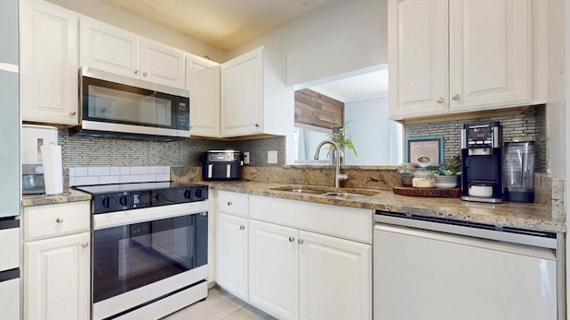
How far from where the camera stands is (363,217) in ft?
4.21

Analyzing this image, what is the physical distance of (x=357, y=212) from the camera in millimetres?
1304

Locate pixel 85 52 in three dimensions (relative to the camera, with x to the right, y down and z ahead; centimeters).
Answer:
(-135, -73, 174)

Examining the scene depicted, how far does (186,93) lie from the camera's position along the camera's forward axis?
2181mm

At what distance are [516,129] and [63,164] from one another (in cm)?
290

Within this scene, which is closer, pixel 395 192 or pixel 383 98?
pixel 395 192

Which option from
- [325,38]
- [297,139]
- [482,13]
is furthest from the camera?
[297,139]

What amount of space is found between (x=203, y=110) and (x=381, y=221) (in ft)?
6.09

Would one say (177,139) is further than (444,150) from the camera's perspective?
Yes

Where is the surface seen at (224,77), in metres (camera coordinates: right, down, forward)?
(-0.59, -0.81, 2.52)

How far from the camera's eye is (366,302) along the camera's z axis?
1.27 meters

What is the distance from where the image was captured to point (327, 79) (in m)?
2.19

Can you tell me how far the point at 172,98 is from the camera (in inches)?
82.1

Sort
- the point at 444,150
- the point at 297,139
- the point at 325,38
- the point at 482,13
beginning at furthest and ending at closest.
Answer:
the point at 297,139
the point at 325,38
the point at 444,150
the point at 482,13

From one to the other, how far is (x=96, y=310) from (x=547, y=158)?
2429mm

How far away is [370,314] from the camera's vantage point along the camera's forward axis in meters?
1.25

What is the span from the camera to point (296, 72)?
2.36m

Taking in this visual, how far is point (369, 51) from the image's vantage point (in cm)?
192

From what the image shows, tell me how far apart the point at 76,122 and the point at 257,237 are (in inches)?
56.2

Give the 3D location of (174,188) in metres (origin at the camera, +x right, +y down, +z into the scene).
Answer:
(-0.80, 0.21, 1.86)

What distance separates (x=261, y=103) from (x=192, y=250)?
4.27 feet

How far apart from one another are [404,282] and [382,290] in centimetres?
12
